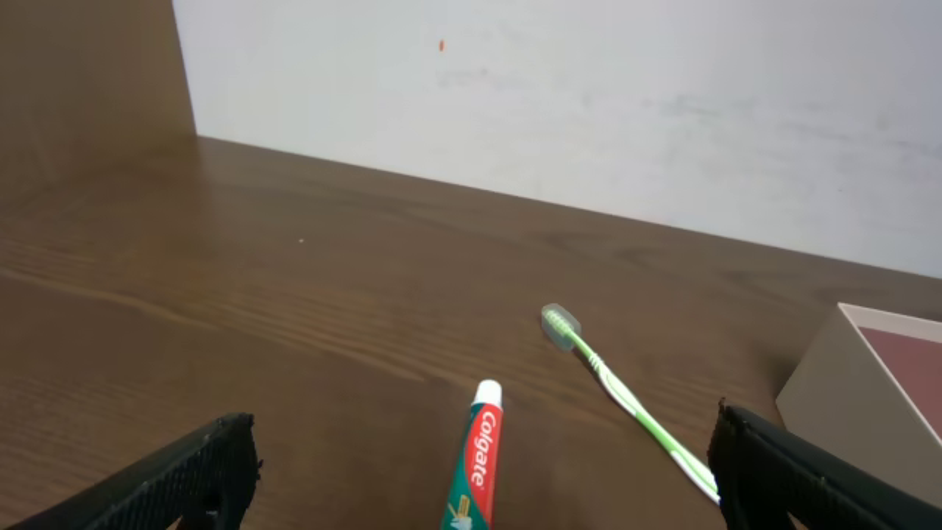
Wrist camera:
Were both items moved onto the same ray from the camera without changing their distances, which would be the occluded one, the red-and-green toothpaste tube @ 468,508 or the green toothbrush @ 561,326?
Answer:
the green toothbrush
A helper must lay a rope straight from the camera to one object. Which requires the longest rope, the red-and-green toothpaste tube @ 468,508 or the green toothbrush @ 561,326?
Answer:
the green toothbrush
